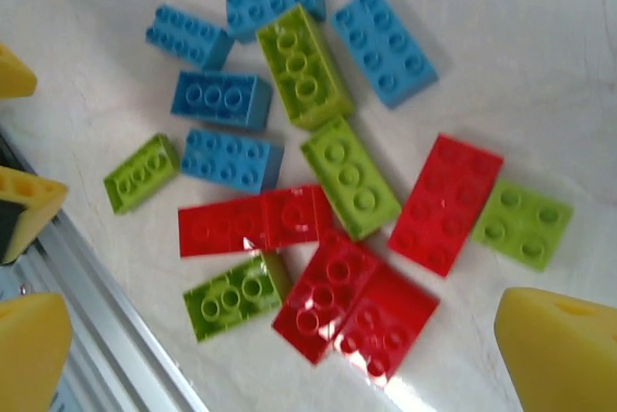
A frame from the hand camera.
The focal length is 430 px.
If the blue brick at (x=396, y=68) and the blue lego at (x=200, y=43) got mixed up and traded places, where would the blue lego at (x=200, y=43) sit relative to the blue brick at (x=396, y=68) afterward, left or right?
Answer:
Right
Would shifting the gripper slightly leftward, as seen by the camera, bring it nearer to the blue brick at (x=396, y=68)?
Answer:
No
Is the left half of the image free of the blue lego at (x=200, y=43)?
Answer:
No
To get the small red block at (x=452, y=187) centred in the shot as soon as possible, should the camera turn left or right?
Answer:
Right
